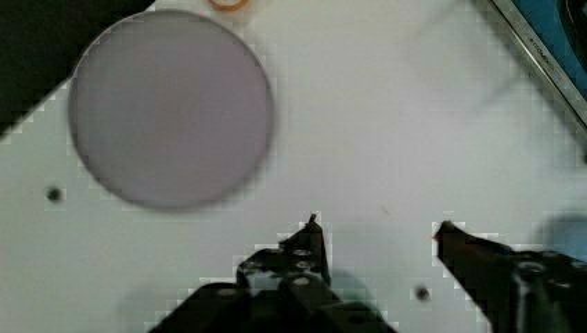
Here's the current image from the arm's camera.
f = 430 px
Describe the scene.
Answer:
A pale, smooth surface is seen from above, with a flat greyish-purple disc at the upper left and dark gripper fingers reaching in from the bottom. There's a small orange ring at the top edge, a blue object with a metallic edge in the upper right corner, and a black area in the upper left corner. A blurry blue shape is partly visible at the right edge.
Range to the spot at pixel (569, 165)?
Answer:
54.1 centimetres
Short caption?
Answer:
Gripper above a pale tabletop
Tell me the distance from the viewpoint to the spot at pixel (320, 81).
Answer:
53.9 centimetres
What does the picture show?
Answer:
It shows a black gripper over a pale surface with a round greyish-purple disc and a few partly visible objects around the edges.
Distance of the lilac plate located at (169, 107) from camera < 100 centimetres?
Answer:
Yes
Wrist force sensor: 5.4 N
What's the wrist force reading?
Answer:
The wrist force sensor reads 5.4 N.
